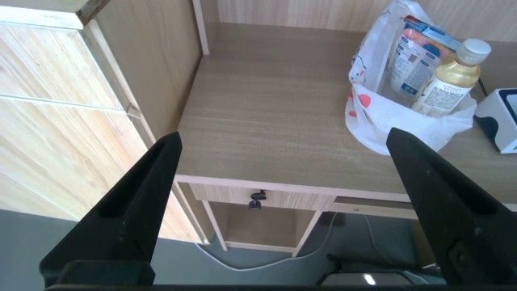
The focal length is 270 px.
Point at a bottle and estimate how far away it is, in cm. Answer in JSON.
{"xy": [453, 80], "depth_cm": 41.8}
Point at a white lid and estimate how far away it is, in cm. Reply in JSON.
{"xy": [474, 49], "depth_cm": 38.6}
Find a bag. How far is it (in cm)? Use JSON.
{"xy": [374, 114], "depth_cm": 46.5}
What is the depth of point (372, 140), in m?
0.460
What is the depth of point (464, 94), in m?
0.431
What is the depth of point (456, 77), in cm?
41.3
